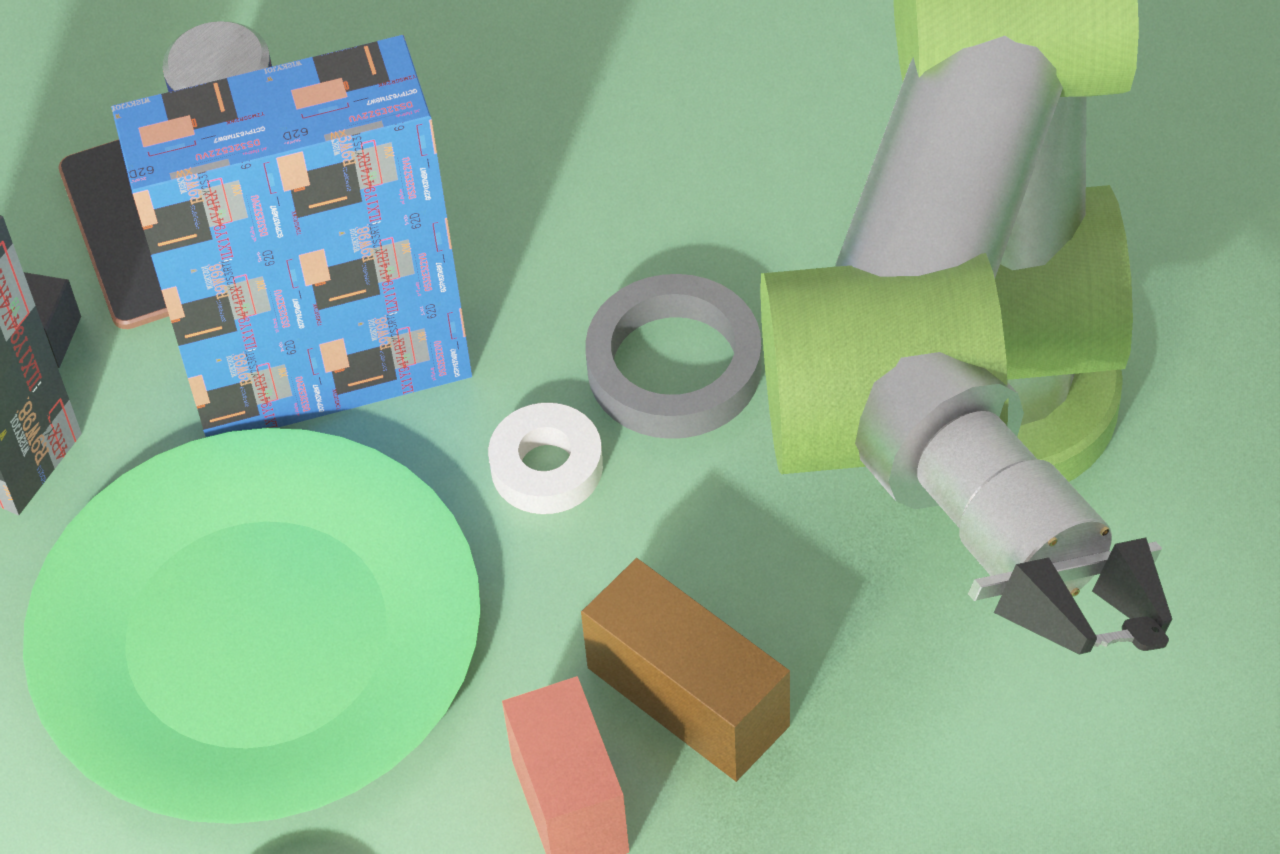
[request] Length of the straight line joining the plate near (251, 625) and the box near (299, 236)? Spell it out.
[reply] Twenty-three centimetres
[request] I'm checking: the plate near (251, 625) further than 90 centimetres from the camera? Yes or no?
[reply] Yes
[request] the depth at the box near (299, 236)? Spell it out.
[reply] One hundred sixty-one centimetres
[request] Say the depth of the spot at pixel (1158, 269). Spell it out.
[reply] One hundred seventy-eight centimetres
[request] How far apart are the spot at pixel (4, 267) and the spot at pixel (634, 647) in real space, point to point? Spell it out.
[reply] Forty-one centimetres
